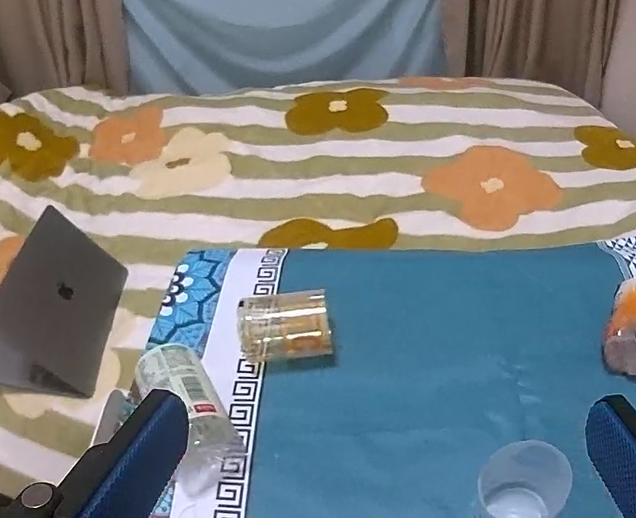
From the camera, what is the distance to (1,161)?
0.99 metres

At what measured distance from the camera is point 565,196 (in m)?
0.86

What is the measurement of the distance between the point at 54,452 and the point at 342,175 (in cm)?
75.5

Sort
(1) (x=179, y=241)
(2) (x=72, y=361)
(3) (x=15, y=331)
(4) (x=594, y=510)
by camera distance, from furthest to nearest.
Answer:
(1) (x=179, y=241) > (2) (x=72, y=361) > (3) (x=15, y=331) > (4) (x=594, y=510)

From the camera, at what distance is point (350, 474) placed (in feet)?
1.13

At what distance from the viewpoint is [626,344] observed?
346mm

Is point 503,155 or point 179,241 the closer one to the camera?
point 179,241

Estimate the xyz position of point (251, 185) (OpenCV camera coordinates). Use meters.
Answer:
(-0.143, -0.155, 0.993)

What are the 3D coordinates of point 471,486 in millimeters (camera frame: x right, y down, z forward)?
(113, 177, 321)

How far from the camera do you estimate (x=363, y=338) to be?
445mm

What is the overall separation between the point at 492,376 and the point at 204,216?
0.69m

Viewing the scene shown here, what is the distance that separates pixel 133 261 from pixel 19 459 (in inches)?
17.19

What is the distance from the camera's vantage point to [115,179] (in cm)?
108.0

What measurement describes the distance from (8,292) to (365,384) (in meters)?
0.56

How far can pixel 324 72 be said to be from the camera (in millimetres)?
1584

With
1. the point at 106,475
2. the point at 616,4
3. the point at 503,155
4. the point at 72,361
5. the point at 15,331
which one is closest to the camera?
the point at 106,475

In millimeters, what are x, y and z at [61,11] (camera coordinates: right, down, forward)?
(-862, -782, 1216)

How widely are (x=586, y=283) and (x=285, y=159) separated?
0.73 metres

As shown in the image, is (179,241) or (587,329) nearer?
(587,329)

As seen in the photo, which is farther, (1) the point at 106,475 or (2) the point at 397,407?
(2) the point at 397,407

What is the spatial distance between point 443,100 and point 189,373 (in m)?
1.05

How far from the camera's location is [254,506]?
1.089ft

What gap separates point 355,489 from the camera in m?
0.34
